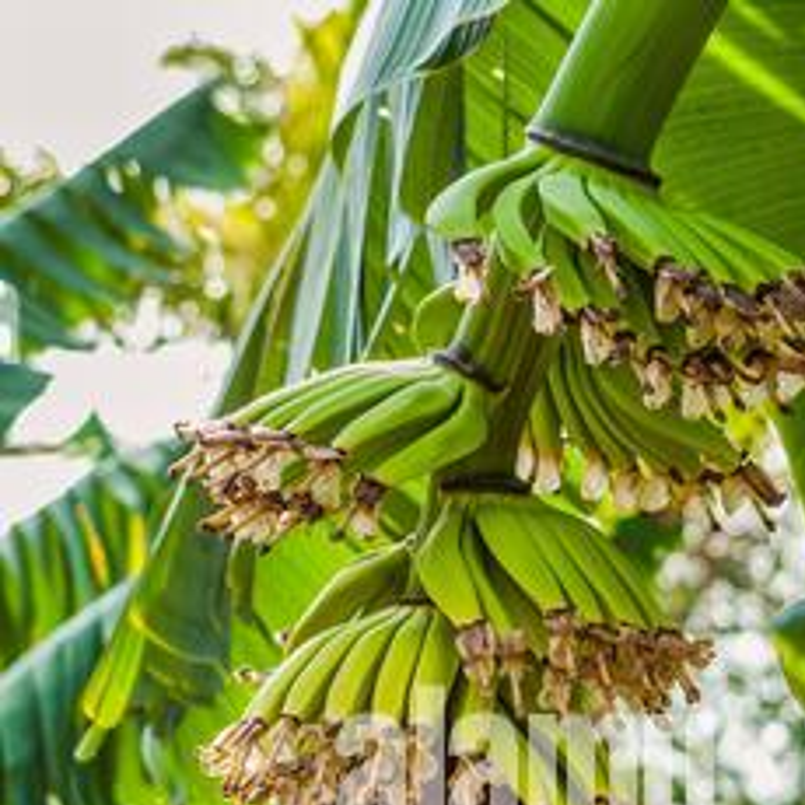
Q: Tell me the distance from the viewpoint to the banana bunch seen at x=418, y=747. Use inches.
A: Approx. 67.6 inches
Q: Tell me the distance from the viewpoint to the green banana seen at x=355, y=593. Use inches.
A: Approx. 72.7 inches
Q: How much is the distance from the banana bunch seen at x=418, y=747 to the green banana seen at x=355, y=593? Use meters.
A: Approx. 0.160 meters
